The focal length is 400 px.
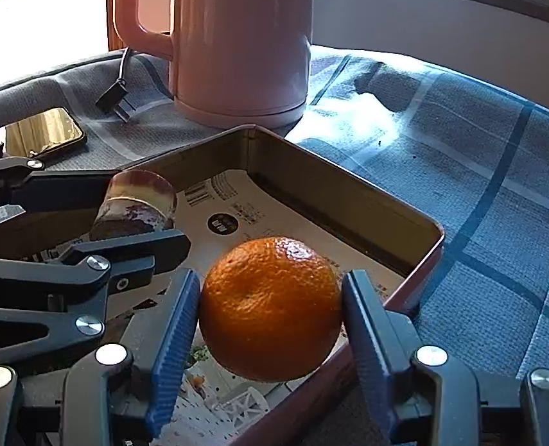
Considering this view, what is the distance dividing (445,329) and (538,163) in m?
0.197

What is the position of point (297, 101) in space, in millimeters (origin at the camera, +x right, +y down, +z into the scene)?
(22, -114, 358)

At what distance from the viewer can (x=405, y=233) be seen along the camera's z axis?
0.674 feet

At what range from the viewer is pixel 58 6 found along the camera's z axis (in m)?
0.896

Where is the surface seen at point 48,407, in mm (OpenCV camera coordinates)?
(-46, 40, 65)

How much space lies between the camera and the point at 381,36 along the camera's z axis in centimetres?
109.7

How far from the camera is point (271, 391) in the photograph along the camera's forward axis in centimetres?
16.1

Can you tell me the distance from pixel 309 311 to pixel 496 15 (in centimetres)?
152.6

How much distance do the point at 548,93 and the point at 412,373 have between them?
1.973 meters

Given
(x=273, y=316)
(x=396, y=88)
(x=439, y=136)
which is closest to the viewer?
(x=273, y=316)

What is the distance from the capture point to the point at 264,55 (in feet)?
1.037

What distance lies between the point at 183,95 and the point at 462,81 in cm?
27.8

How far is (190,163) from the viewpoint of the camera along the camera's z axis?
23.5 centimetres

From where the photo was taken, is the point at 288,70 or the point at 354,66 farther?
the point at 354,66

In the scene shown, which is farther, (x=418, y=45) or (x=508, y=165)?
(x=418, y=45)

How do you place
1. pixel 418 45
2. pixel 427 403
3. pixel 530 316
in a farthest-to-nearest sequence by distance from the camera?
1. pixel 418 45
2. pixel 530 316
3. pixel 427 403

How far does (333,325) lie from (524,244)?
21.7cm

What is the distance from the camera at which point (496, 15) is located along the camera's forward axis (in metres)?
1.141

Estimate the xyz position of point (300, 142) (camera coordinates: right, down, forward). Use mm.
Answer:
(23, -68, 330)

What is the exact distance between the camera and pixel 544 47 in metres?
1.289

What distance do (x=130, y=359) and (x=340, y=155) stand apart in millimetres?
257

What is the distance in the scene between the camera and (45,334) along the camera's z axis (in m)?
0.087

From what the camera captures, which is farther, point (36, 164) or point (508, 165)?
point (508, 165)
